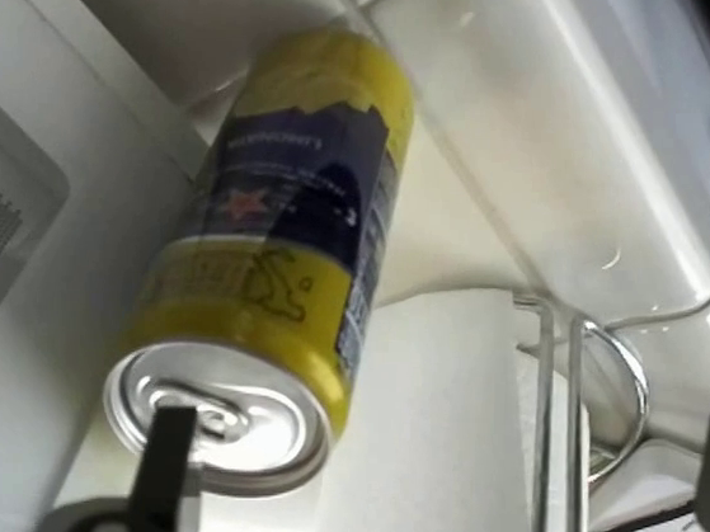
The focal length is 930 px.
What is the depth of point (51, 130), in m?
0.258
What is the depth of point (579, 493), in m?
0.290
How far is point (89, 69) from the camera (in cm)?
27.8
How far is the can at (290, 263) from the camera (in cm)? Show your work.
Physical span ≈ 5.0 cm
Endpoints: (180, 218), (372, 298)
Span in pixels = sqrt((372 - 180)^2 + (298 - 218)^2) = 208 px
Depth = focal length * physical span / span in pixels = 930 * 5.0 / 208 = 22.4 cm
